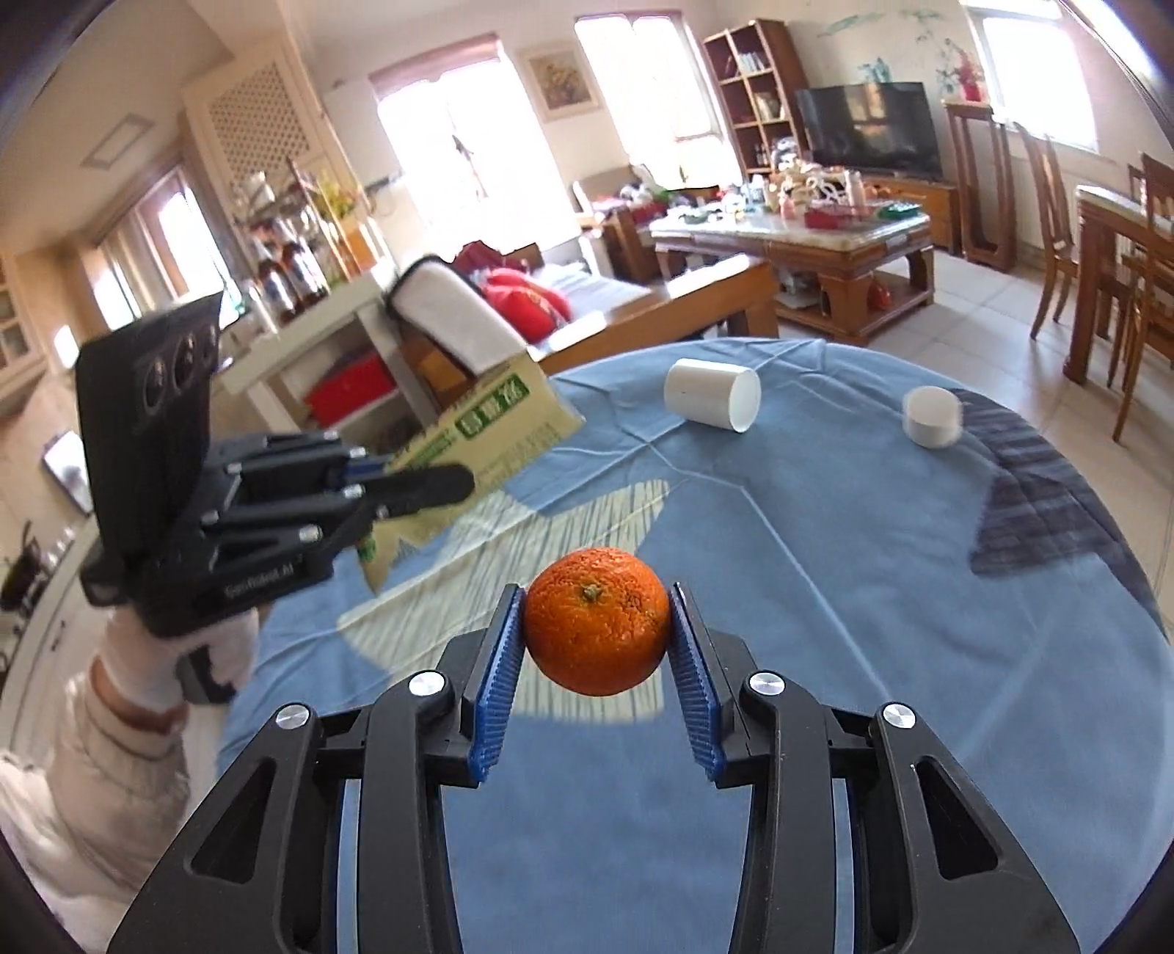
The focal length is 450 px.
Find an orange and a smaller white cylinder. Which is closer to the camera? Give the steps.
Orange: at (596, 630), depth ≈ 10.3 cm
Smaller white cylinder: at (930, 416), depth ≈ 21.3 cm
Comparison: 10.3 < 21.3
Answer: orange
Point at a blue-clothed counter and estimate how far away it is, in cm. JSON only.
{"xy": [880, 624], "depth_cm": 16.4}
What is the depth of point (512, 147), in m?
2.76
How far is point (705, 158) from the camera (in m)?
3.34
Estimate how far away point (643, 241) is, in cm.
259.4
